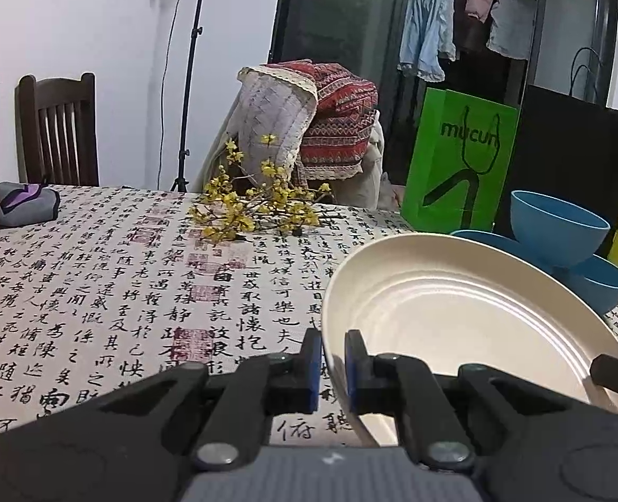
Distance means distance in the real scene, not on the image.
* **pixel [474, 259]–pixel [122, 98] distance:** 167.1 cm
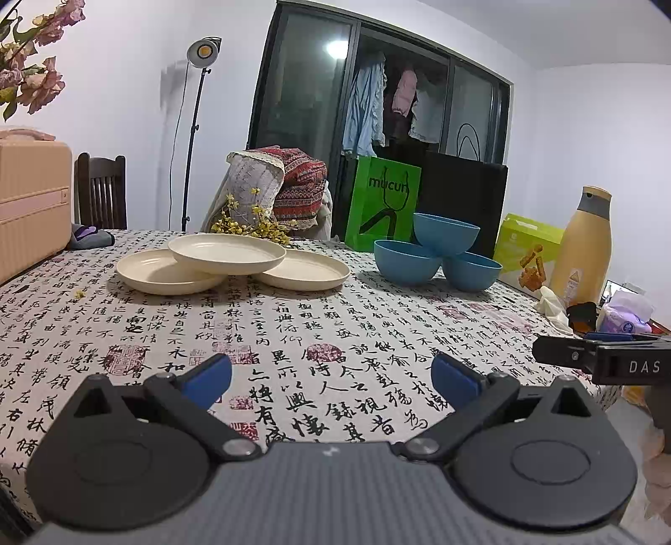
* **pixel [338, 131]–pixel [399, 45] distance:** 111.5 cm
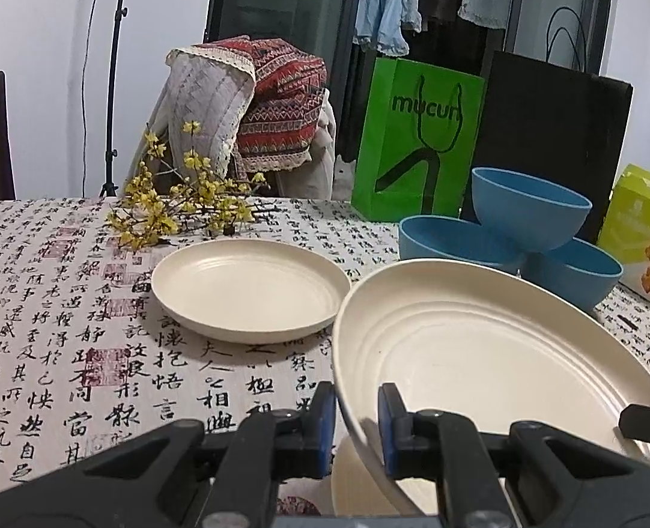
* **pixel [355, 92]–pixel [391, 457] distance:** 284.1 cm
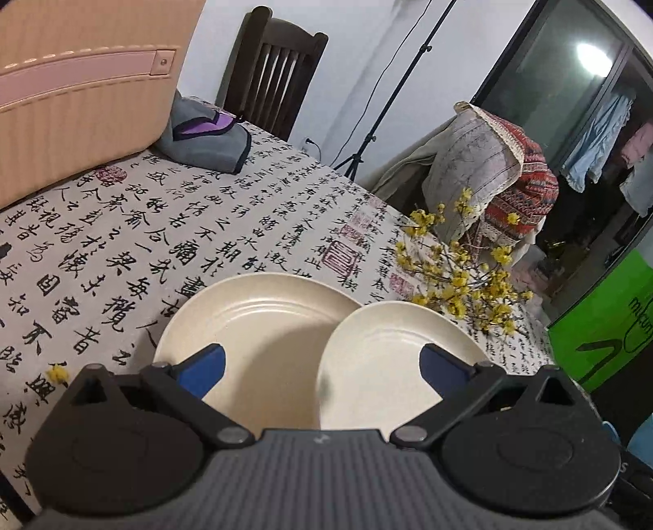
* **pixel [546, 292]–pixel [109, 486] distance:** 426.6 cm
